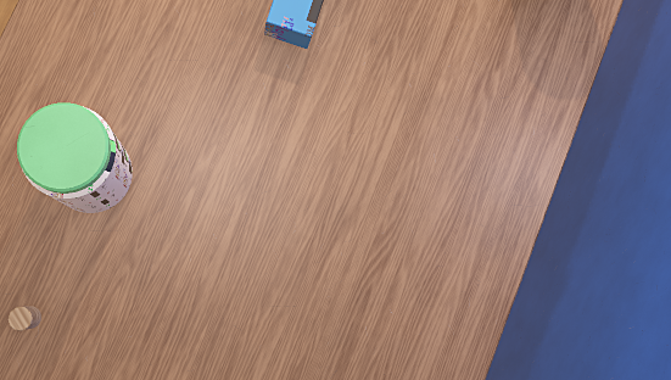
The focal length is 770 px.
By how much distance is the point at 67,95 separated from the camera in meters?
0.714

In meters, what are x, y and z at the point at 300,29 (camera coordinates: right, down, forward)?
(-0.033, -0.149, 0.716)

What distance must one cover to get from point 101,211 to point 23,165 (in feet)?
0.453

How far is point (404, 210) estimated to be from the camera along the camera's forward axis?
74.7cm

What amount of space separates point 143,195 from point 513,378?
569 mm

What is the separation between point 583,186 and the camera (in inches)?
41.98

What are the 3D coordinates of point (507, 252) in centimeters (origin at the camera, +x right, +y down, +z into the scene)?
(16.4, 6.0, 75.6)

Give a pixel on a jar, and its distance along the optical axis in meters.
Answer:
(74, 157), 0.573 meters

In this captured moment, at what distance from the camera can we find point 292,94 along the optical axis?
2.448 feet

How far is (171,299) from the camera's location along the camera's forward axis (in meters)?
0.704

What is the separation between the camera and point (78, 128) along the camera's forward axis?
57.6 cm

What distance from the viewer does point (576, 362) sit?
2.885ft

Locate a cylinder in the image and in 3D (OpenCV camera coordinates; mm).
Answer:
(24, 318), at (-269, 112, 648)

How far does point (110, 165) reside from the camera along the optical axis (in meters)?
0.593
